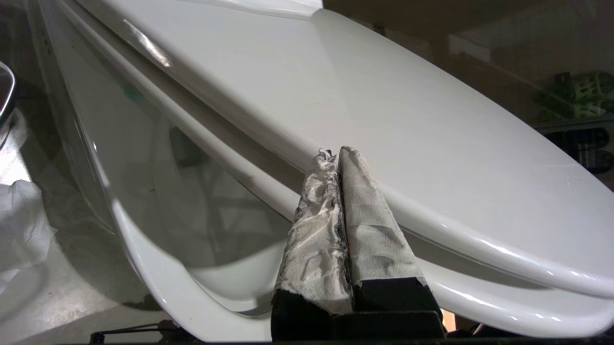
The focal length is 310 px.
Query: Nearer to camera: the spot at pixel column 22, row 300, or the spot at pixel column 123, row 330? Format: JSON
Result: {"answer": "spot at pixel column 22, row 300"}
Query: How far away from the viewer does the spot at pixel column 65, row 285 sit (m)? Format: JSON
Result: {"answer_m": 0.625}
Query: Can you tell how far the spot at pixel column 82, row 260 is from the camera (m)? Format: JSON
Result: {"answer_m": 0.643}
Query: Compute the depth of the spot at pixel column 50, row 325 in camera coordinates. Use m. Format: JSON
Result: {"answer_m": 0.606}
